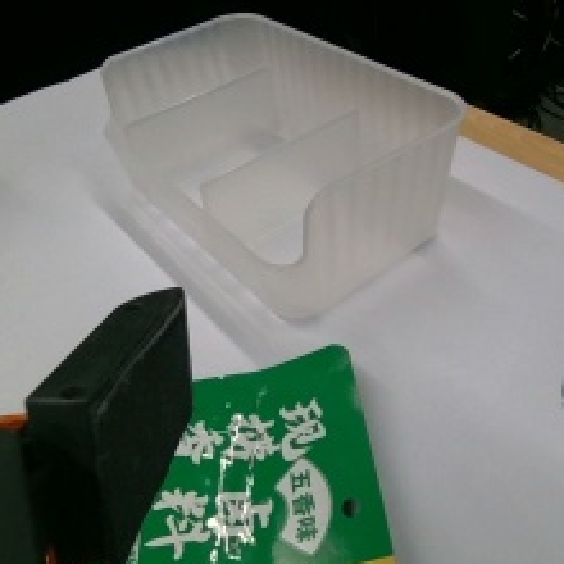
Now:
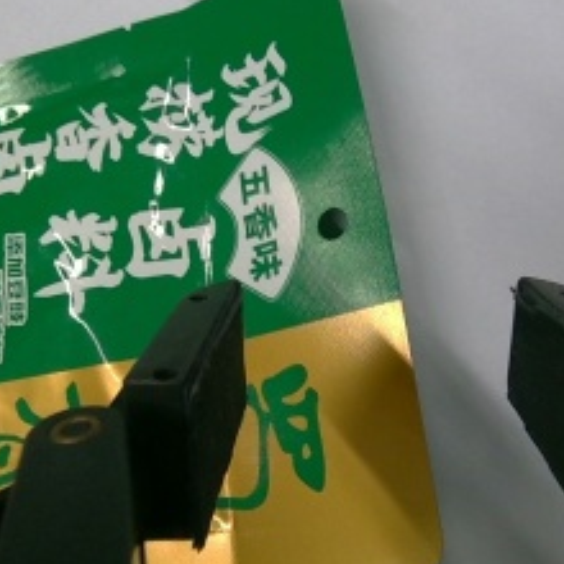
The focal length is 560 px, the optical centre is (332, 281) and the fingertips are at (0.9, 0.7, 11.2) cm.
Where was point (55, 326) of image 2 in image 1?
out of view
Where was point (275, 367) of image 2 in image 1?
out of view
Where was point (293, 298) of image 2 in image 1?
[324, 555]
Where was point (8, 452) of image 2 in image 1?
out of view
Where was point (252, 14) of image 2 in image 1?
[300, 379]
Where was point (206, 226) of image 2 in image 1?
[265, 505]
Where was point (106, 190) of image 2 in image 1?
[201, 477]
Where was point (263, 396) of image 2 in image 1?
out of view
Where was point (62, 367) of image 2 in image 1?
out of view
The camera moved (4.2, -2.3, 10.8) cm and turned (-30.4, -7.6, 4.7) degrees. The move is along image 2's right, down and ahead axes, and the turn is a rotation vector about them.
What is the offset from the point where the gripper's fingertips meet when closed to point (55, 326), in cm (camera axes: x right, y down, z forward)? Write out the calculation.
Same point in image 1: out of view, so can't triangulate
Depth by eye ≈ 15.0 cm
Right of the camera = (x − centre x) × depth / focal length = (55 − 332) × 15.0 / 560 = -7.4 cm
Down from the camera = (y − centre y) × depth / focal length = (326 − 281) × 15.0 / 560 = 1.2 cm
From the fingertips = (right, down, depth) − fingertips = (-7.4, 1.2, 15.0) − (0.9, 0.7, 11.2) = (-8.3, 0.5, 3.8) cm
Is that point where the fingertips would close? no
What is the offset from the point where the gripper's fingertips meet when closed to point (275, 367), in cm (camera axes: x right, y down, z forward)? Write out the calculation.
Same point in image 1: out of view, so can't triangulate
Depth by eye ≈ 13.5 cm
Right of the camera = (x − centre x) × depth / focal length = (275 − 332) × 13.5 / 560 = -1.4 cm
Down from the camera = (y − centre y) × depth / focal length = (367 − 281) × 13.5 / 560 = 2.1 cm
From the fingertips = (right, down, depth) − fingertips = (-1.4, 2.1, 13.5) − (0.9, 0.7, 11.2) = (-2.3, 1.4, 2.3) cm
Is that point where the fingertips would close? no
